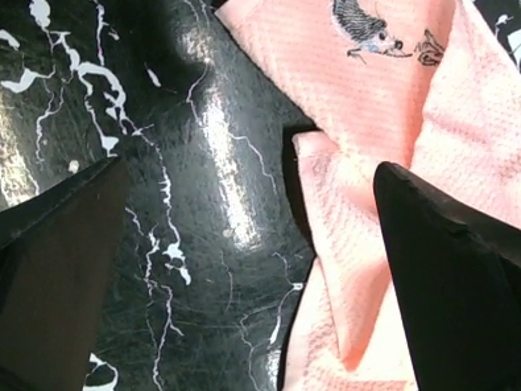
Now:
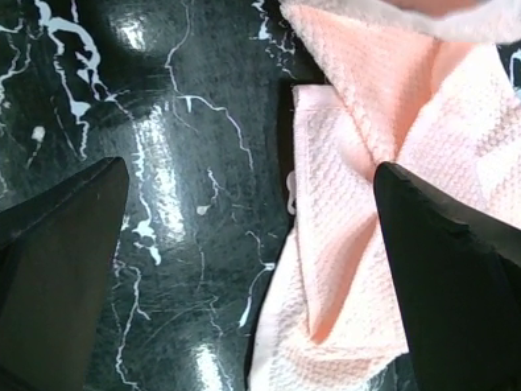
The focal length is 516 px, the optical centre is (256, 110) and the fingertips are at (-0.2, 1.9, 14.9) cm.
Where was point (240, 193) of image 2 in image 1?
[264, 217]
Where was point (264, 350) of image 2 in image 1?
[295, 370]
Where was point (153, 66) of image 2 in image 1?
[175, 101]
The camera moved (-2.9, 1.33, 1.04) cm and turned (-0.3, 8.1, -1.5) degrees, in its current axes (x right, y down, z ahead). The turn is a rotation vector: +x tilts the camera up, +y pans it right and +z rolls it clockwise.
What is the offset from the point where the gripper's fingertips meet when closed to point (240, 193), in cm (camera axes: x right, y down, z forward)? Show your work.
Match in image 1: (264, 217)
Lens distortion: small
With the camera's turn undone = (264, 217) rotated by (0.3, -8.1, 1.5) degrees = (188, 214)
Disparity in x = 188 - 240 = -52 px
Pixels from centre = 188 - 256 = -68 px
Depth = (focal length × move right - pixels from centre × move ahead) / disparity = (516 × (-2.9) - (-68) × 1.04) / (-52) = (-1496.4 - (-70.72)) / (-52) = -1425.68 / (-52) = 27.4 cm
Right of the camera = (x - centre x) × depth / focal length = (240 - 256) × 27.4 / 516 = -0.8 cm
Down from the camera = (y - centre y) × depth / focal length = (193 - 110) × 27.4 / 516 = 4.4 cm
From the fingertips = (right, down, depth) - fingertips = (-0.8, 4.4, 27.4) - (-0.2, 1.9, 14.9) = (-0.6, 2.5, 12.5) cm
Between the fingers? no
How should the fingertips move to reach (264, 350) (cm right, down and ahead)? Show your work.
Match in image 1: (295, 370)
Lens distortion: small
With the camera's turn undone = (295, 370) rotated by (0.3, -8.1, 1.5) degrees = (215, 367)
Disparity in x = 215 - 264 = -49 px
Pixels from centre = 215 - 256 = -41 px
Depth = (focal length × move right - pixels from centre × move ahead) / disparity = (516 × (-2.9) - (-41) × 1.04) / (-49) = (-1496.4 - (-42.64)) / (-49) = -1453.76 / (-49) = 29.7 cm
Right of the camera = (x - centre x) × depth / focal length = (264 - 256) × 29.7 / 516 = 0.5 cm
Down from the camera = (y - centre y) × depth / focal length = (350 - 110) × 29.7 / 516 = 13.8 cm
From the fingertips = (right, down, depth) - fingertips = (0.5, 13.8, 29.7) - (-0.2, 1.9, 14.9) = (0.7, 11.9, 14.8) cm
Between the fingers? no
